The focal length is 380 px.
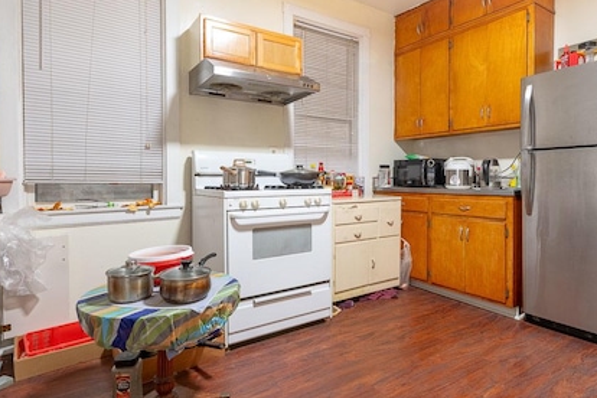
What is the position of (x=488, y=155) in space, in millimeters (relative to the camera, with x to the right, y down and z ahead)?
(1756, -408, 3389)

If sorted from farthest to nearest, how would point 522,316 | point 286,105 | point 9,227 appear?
point 286,105 > point 522,316 > point 9,227

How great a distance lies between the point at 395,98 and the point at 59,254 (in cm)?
320

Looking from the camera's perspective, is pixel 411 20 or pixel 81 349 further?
pixel 411 20

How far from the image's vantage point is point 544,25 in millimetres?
2827

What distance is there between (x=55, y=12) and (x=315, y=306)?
8.08ft

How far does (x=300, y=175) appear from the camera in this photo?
9.14 ft

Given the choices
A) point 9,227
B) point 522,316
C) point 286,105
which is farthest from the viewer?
point 286,105

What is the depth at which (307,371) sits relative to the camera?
2.06m

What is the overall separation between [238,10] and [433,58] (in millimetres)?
1820

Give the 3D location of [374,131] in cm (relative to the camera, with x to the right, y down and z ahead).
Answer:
(79, -69, 385)

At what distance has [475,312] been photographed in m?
2.84

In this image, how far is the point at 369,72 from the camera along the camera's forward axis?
3.78m

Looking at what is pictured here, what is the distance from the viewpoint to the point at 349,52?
372 centimetres

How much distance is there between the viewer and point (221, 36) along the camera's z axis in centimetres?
263

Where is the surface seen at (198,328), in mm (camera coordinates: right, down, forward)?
(-350, 459, 1429)

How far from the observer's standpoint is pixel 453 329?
99.2 inches

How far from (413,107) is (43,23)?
299 centimetres

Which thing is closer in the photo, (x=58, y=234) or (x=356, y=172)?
(x=58, y=234)

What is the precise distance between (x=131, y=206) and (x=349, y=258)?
1620mm

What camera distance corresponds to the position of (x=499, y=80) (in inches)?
116

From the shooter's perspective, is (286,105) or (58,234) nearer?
(58,234)

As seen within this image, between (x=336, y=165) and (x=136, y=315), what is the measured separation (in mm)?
2610
